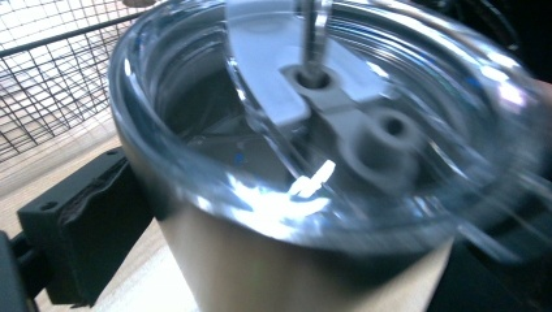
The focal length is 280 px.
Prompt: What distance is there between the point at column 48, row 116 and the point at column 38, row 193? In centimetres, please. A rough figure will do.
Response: Approximately 9 centimetres

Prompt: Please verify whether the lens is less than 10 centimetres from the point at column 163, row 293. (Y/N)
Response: N

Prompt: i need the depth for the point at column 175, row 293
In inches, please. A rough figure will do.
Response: Approximately 7 inches

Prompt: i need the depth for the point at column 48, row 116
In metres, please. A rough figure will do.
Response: Approximately 0.27 metres

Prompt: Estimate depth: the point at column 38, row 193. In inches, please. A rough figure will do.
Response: Approximately 8 inches

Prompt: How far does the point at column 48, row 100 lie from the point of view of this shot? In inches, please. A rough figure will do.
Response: Approximately 11 inches

